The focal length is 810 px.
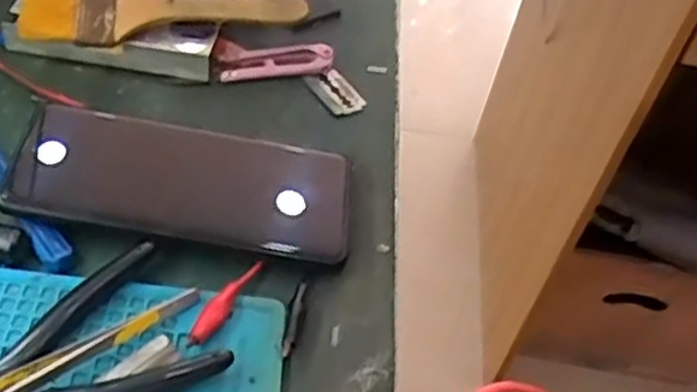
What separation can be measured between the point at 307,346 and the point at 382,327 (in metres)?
0.04

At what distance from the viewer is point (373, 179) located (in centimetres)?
43.0

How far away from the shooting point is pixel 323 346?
35.7cm

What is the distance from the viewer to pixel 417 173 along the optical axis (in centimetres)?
159.4

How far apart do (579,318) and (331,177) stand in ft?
2.90

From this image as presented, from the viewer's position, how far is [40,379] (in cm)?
31.4

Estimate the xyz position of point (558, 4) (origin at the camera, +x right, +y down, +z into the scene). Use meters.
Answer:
(0.287, -0.265, 1.150)

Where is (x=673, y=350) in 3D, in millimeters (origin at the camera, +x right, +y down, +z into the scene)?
(471, 225, 1246)

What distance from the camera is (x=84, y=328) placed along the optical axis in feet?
1.12

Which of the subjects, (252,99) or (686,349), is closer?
(252,99)

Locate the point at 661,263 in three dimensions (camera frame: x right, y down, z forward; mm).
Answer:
(408, 88, 1117)

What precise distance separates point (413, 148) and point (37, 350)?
1.28m

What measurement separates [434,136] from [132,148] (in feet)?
3.96

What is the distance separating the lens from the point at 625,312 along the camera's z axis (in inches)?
46.89

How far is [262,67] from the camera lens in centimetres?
47.3

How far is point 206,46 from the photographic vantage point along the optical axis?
461 millimetres

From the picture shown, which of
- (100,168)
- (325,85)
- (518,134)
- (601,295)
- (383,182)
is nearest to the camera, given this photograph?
(100,168)

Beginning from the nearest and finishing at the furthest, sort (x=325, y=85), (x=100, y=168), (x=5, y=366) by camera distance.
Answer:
(x=5, y=366), (x=100, y=168), (x=325, y=85)

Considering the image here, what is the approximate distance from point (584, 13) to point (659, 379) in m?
0.56

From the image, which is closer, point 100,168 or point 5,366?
point 5,366

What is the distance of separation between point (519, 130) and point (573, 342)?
1.285 feet

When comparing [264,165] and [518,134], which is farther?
[518,134]

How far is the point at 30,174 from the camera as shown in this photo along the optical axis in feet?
1.26
